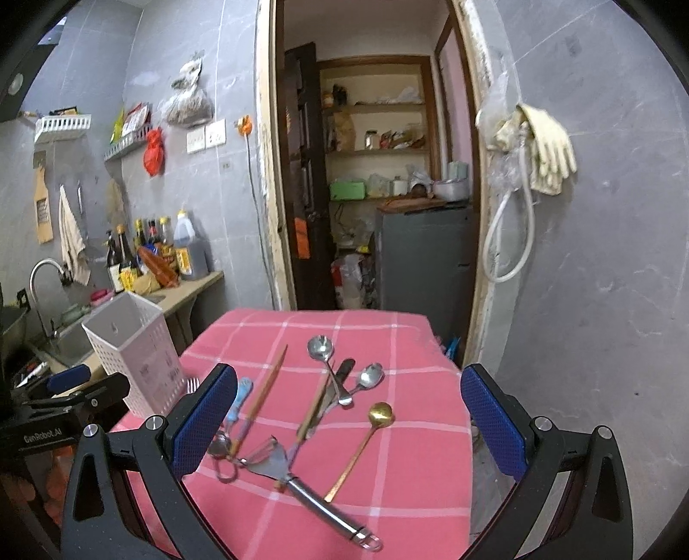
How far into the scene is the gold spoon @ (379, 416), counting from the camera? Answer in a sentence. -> Its depth is about 273 mm.
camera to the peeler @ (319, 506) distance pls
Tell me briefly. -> 181 mm or so.
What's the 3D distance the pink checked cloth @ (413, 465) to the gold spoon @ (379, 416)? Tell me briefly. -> Around 70 mm, point to point.
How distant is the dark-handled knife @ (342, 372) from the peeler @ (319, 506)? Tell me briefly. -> Around 221 mm, point to point.
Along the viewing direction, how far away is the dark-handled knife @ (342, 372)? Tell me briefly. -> 389 mm from the camera.
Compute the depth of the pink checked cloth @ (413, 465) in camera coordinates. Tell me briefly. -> Around 224 mm.
